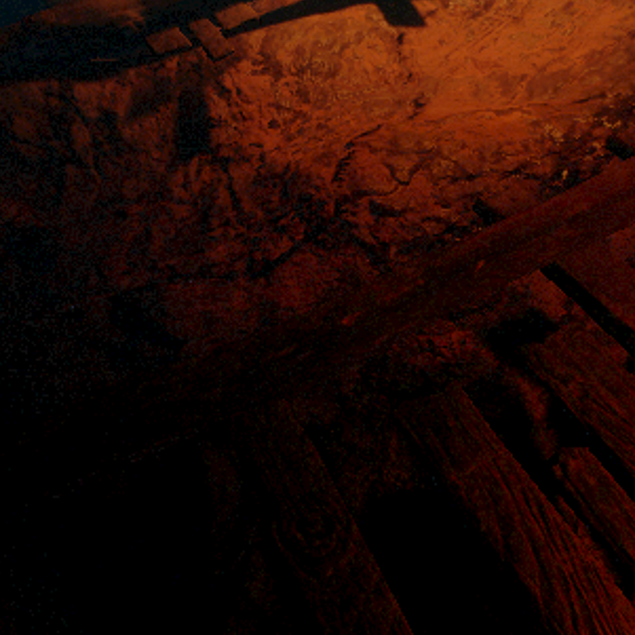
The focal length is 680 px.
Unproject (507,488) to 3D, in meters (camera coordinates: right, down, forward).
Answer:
(0.57, 0.51, 1.88)

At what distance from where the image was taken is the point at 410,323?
2.43m

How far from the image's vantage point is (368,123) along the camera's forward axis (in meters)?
4.57

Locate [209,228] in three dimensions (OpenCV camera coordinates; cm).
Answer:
(-61, -49, 439)

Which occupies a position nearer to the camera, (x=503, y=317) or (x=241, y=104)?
(x=503, y=317)

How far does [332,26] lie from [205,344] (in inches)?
121

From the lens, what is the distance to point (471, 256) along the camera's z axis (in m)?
2.39

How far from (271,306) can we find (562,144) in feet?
6.18

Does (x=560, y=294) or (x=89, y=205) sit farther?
(x=89, y=205)

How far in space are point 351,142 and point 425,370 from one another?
71.6 inches

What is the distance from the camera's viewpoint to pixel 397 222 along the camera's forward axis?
3.64 m

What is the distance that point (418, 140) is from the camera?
4120 mm

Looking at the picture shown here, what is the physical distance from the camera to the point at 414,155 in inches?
158

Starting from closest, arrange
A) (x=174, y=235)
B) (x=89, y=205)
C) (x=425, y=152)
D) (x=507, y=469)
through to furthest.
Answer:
(x=507, y=469) → (x=425, y=152) → (x=174, y=235) → (x=89, y=205)

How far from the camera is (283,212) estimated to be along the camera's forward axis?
4.04 metres

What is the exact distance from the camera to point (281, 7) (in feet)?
19.5

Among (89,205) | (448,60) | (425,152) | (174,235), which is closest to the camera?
(425,152)

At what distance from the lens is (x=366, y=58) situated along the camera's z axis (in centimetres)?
524

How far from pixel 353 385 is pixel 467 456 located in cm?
101

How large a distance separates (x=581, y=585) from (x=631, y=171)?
5.25 ft

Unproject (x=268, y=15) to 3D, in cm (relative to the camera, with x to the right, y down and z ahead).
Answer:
(-30, -222, 581)

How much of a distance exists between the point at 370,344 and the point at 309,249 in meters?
1.38

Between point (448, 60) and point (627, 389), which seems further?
point (448, 60)
